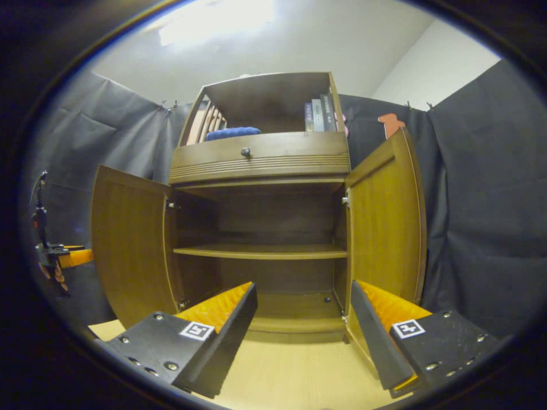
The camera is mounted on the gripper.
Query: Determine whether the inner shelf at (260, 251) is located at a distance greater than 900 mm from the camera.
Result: No
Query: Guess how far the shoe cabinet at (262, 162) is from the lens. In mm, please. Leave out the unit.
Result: 483
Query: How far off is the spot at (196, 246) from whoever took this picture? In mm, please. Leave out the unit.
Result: 587
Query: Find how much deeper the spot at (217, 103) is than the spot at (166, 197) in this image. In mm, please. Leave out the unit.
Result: 274
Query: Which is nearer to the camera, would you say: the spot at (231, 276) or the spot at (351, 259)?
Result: spot at (351, 259)
